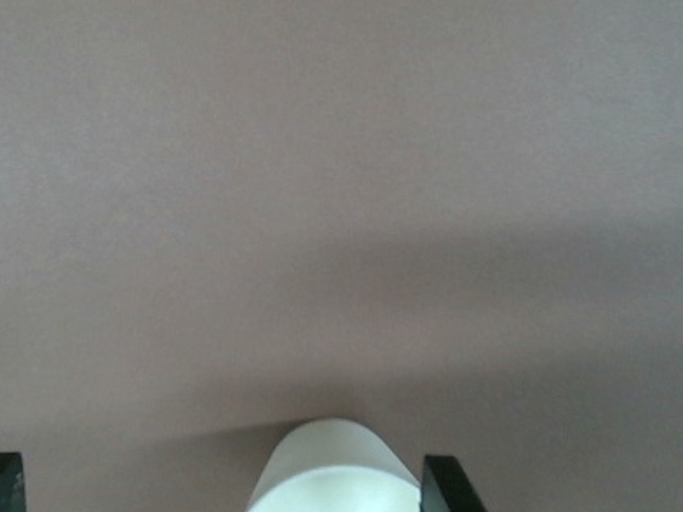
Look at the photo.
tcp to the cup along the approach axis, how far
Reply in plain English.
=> Approximately 12.6 centimetres.
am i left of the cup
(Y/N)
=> Y
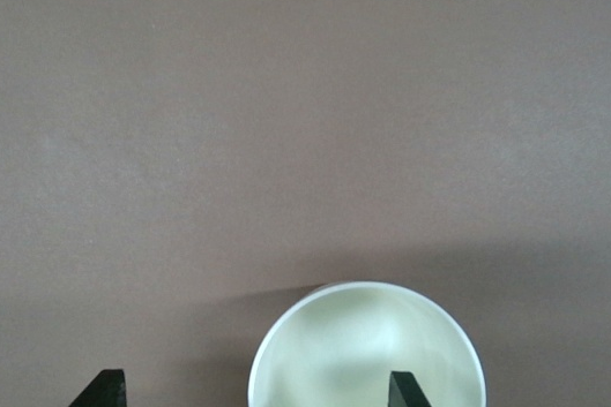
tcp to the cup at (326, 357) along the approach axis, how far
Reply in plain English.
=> Approximately 6.2 centimetres.
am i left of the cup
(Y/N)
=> Y
